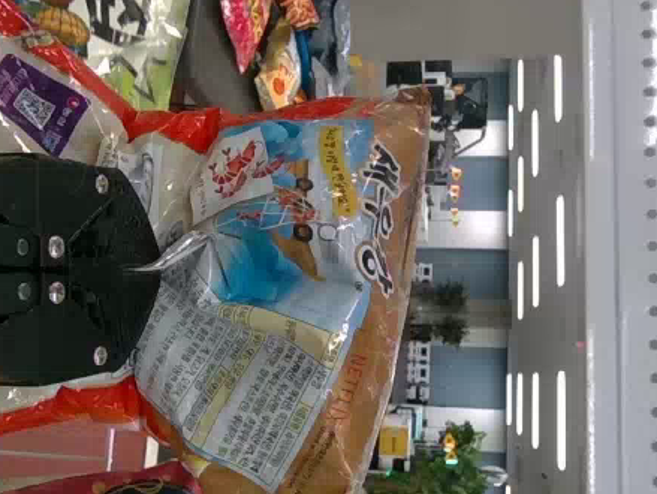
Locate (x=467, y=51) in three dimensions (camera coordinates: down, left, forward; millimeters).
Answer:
(-741, -528, 2230)

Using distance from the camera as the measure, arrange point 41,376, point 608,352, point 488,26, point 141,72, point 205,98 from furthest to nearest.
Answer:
point 488,26
point 205,98
point 141,72
point 608,352
point 41,376

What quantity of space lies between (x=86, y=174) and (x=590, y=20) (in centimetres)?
27.1

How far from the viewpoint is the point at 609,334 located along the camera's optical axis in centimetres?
27.4

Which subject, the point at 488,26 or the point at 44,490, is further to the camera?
the point at 488,26

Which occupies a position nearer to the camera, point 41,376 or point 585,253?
point 41,376

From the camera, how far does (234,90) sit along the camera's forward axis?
4.028 feet

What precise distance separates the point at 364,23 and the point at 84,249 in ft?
7.236

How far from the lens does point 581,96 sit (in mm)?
301

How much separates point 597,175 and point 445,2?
1.910m

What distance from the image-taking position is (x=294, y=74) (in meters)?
1.405

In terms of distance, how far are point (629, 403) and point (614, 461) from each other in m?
0.028

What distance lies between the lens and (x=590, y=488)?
0.865 ft

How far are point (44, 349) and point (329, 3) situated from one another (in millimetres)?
1564

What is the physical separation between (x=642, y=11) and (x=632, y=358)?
177 mm

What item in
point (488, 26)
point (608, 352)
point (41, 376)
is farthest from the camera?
point (488, 26)

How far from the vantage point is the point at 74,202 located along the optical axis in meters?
0.136

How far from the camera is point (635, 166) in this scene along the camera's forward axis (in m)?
0.283

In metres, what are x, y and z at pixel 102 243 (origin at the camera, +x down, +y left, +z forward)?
(-0.001, 0.056, 0.148)

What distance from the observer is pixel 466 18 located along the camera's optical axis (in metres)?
2.055

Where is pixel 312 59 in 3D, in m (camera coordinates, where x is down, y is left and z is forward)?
(-0.475, 0.040, 1.509)

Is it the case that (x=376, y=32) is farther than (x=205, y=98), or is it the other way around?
(x=376, y=32)

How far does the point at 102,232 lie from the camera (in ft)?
0.486
